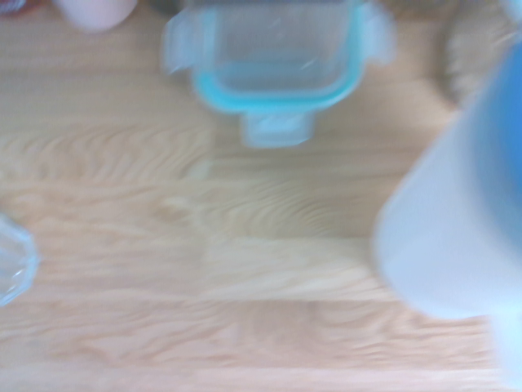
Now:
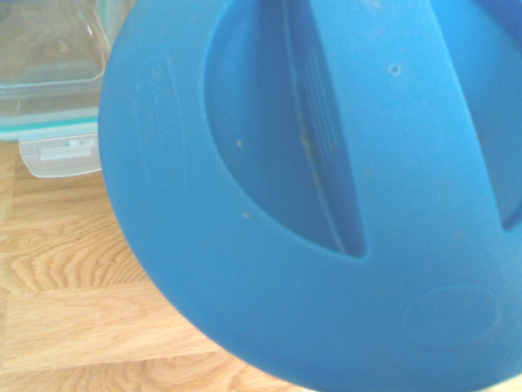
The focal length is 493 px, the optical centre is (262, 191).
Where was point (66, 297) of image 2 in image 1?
[252, 244]
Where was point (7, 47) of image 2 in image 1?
[231, 39]
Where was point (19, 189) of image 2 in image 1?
[215, 154]
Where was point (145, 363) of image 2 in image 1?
[312, 303]
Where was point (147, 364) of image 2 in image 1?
[313, 305]
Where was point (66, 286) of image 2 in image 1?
[251, 236]
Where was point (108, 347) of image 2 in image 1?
[284, 288]
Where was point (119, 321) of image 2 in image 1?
[293, 268]
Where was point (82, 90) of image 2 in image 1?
[292, 79]
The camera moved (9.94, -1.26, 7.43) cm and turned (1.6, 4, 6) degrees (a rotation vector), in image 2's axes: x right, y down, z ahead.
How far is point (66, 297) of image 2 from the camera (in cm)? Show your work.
Same point in image 1: (252, 244)
Lens distortion: small
Corrected for the turn = (252, 244) rotated by (-1.6, -4, -6) degrees = (224, 261)
Parallax in x = 224 - 66 = 158 px
Pixels from centre = 224 - 262 = -38 px
Depth = (focal length * move right - pixels from centre * move ahead) / parallax = (493 * 9.94 - (-38) * 7.43) / 158 = (4900.42 - (-282.34)) / 158 = 5182.76 / 158 = 32.8 cm
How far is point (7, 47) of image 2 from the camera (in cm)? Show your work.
Same point in image 1: (231, 39)
Lens distortion: small
Corrected for the turn = (231, 39) rotated by (-1.6, -4, -6) degrees = (182, 59)
Parallax in x = 182 - 7 = 175 px
Pixels from centre = 182 - 262 = -80 px
Depth = (focal length * move right - pixels from centre * move ahead) / parallax = (493 * 9.94 - (-80) * 7.43) / 175 = (4900.42 - (-594.4)) / 175 = 5494.82 / 175 = 31.4 cm
